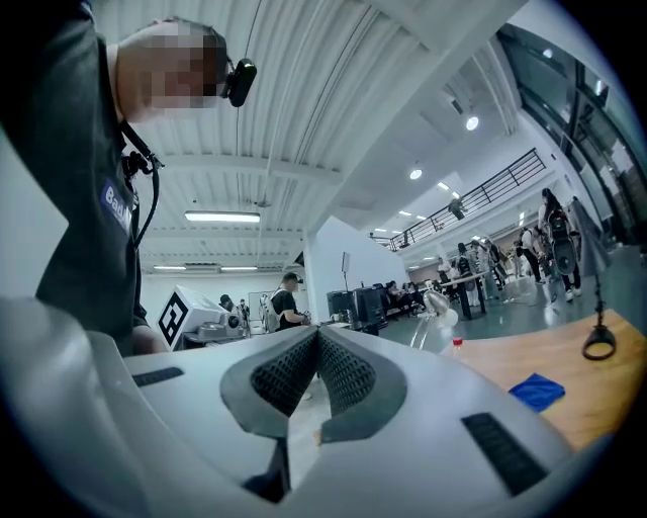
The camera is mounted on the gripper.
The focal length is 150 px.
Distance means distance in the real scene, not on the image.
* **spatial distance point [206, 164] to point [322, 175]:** 5 ft
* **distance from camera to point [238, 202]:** 8 ft
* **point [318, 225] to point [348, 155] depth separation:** 4 ft
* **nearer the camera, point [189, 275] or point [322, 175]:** Point [322, 175]
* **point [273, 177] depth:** 6 ft
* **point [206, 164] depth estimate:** 4 ft
